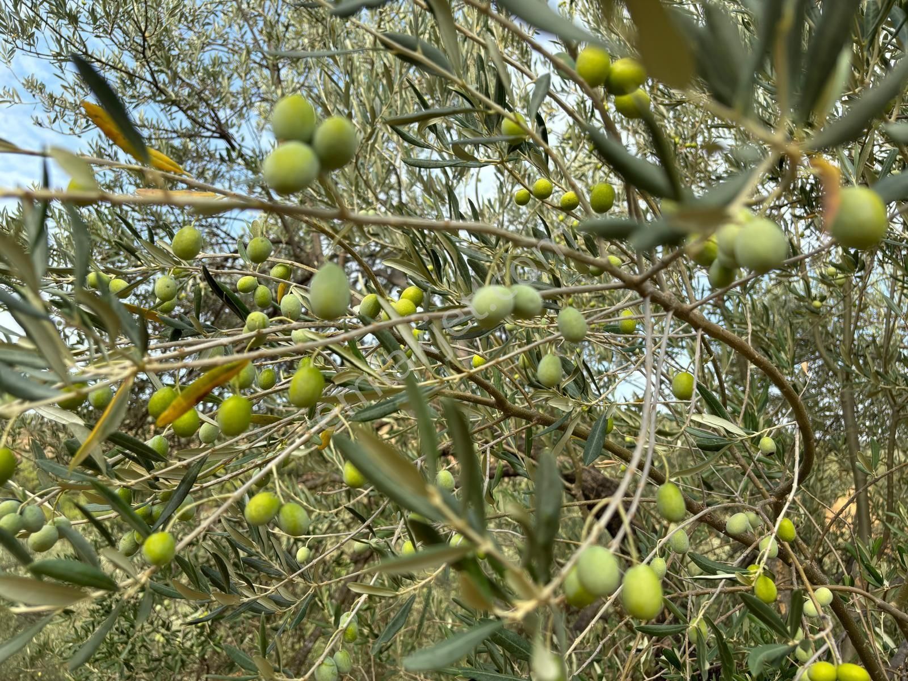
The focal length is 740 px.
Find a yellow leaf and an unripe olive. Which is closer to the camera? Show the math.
Yellow leaf: pixel (123, 143), depth: about 32.0 cm
Unripe olive: pixel (859, 219), depth: about 23.6 cm
Comparison: 23.6 < 32.0
Closer: unripe olive
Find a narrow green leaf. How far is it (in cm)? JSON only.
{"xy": [467, 465], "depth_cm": 26.5}
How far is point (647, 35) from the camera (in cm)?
22.3
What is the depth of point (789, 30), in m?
0.234
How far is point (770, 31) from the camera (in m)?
0.224
